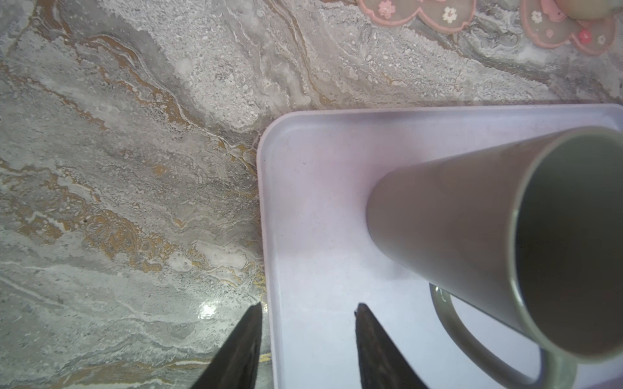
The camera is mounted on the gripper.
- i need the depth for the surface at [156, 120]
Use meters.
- 0.162 m
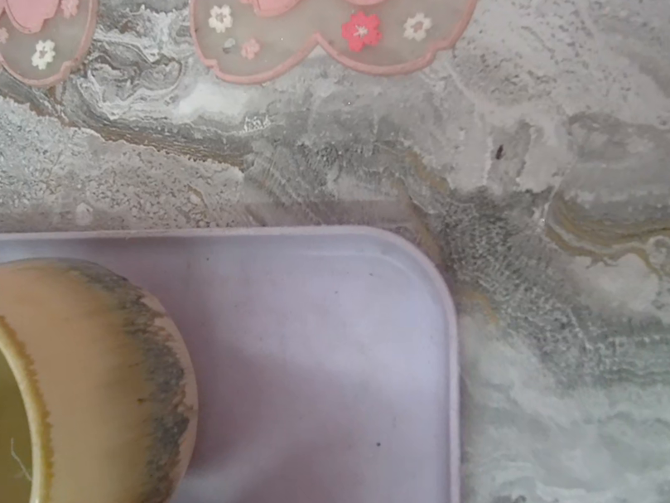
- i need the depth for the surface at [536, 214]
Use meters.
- 0.193 m
